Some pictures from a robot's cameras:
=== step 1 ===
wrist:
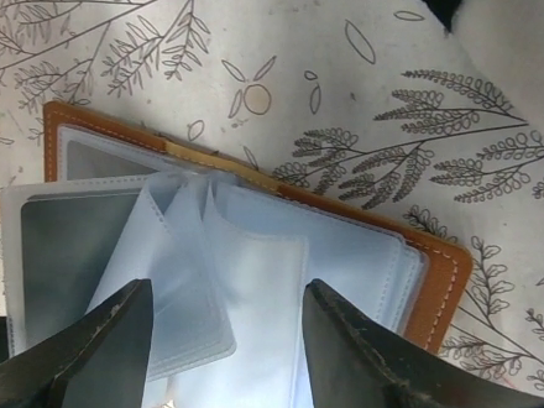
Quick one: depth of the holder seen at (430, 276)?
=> about 0.149 meters
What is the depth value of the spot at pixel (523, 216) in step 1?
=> about 0.139 meters
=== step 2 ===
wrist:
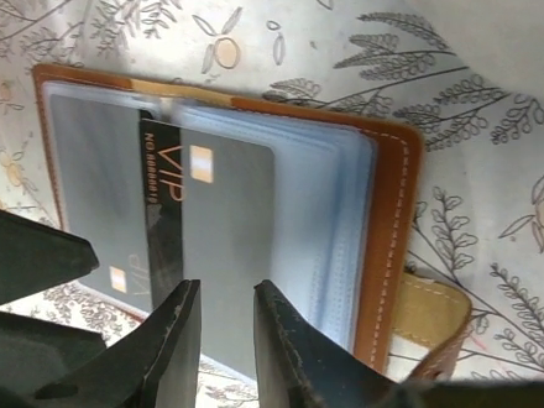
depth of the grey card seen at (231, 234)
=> about 0.171 meters
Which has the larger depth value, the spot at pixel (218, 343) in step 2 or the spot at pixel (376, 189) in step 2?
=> the spot at pixel (218, 343) in step 2
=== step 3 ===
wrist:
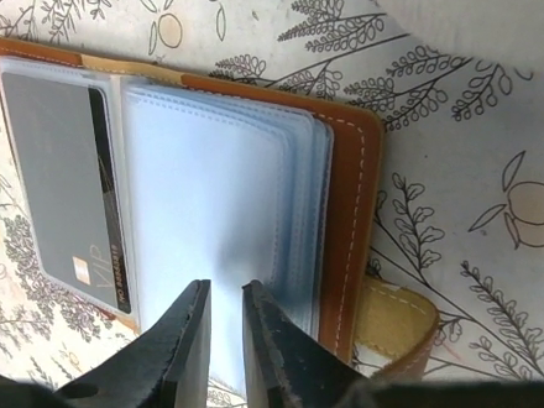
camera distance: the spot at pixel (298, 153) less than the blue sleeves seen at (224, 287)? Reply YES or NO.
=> YES
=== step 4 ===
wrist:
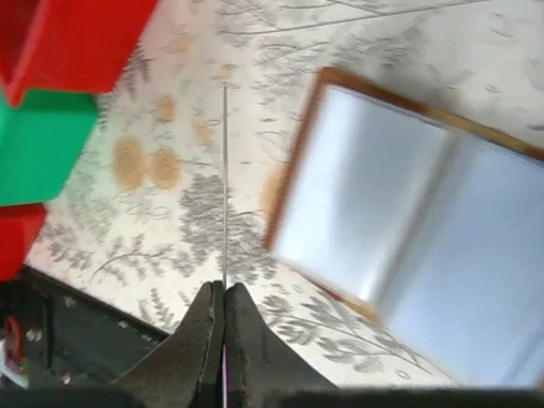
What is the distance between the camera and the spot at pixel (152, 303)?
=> about 0.380 meters
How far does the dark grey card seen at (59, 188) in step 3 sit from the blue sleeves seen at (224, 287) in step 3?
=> about 0.080 meters
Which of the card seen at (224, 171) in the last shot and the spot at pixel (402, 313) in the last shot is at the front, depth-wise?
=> the spot at pixel (402, 313) in the last shot
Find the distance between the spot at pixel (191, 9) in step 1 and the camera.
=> about 0.164 meters
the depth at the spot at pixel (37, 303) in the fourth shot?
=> about 0.475 meters
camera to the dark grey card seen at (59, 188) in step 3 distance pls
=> about 0.193 meters
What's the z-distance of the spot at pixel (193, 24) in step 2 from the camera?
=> about 0.166 meters
